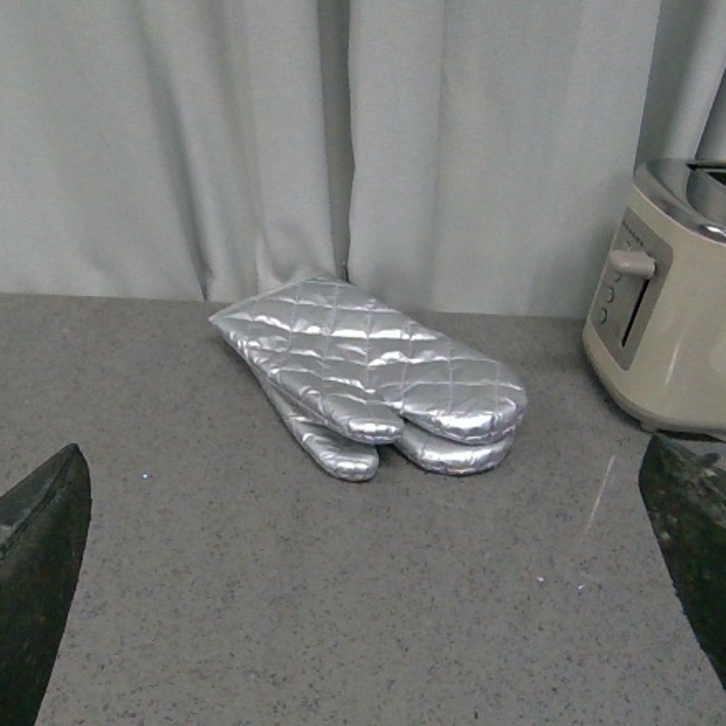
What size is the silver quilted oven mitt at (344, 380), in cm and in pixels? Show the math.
Physical span ≈ 27.9 cm
Opposite edges: (217, 314), (498, 461)
Apparent span = √((498 − 217)² + (461 − 314)²) = 317 px
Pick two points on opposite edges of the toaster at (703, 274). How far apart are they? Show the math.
Physical span ≈ 22.4 cm
Opposite edges: (703, 162), (703, 432)
Apparent span = 432 − 162 = 270 px
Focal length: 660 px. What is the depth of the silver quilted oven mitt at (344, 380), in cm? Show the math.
Depth = focal length × physical span / apparent span = 660 × 27.9 / 317 = 58.1 cm
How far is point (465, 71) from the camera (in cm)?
57.6
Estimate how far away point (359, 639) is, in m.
0.381
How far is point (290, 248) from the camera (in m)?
0.666
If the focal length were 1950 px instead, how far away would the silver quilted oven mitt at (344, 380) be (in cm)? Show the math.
Depth = focal length × physical span / apparent span = 1950 × 27.9 / 317 = 171.6 cm
